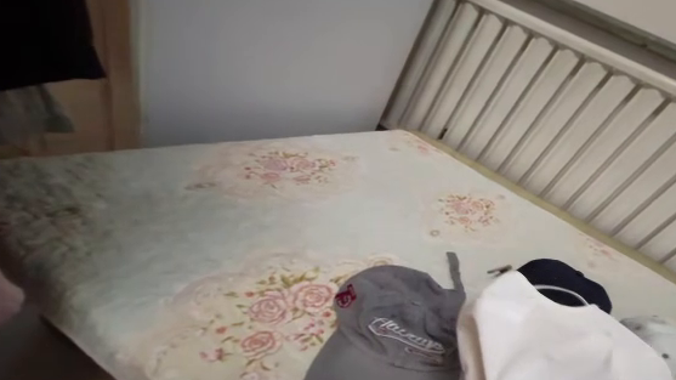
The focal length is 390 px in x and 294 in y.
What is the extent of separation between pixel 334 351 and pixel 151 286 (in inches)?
8.65

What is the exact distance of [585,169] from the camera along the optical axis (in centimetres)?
91.6

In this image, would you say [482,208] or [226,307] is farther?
[482,208]

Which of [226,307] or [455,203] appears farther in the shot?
[455,203]

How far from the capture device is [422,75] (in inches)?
47.55

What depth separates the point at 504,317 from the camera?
272mm

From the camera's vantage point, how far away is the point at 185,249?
57.8cm

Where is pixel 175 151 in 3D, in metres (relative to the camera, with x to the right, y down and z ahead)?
(-0.240, -0.079, 0.788)

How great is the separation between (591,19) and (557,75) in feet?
0.572

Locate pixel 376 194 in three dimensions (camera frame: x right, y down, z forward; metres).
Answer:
(0.074, 0.011, 0.801)

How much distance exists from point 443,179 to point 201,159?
1.571ft

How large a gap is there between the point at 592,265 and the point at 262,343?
65.1 centimetres

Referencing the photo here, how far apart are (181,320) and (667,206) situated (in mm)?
999

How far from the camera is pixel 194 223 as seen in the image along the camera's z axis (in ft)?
2.053

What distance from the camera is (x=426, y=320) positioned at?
488 mm

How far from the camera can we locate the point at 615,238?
0.882m

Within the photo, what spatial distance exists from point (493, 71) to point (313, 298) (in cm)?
92.8

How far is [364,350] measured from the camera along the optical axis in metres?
0.416

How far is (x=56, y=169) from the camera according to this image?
2.283 ft

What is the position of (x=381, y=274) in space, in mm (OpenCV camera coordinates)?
(56, 153, 547)
